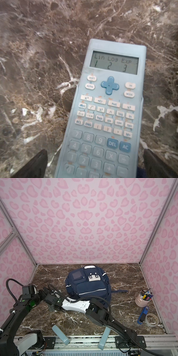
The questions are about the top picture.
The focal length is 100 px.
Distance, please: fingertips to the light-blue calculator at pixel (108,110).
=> About 3.7 centimetres
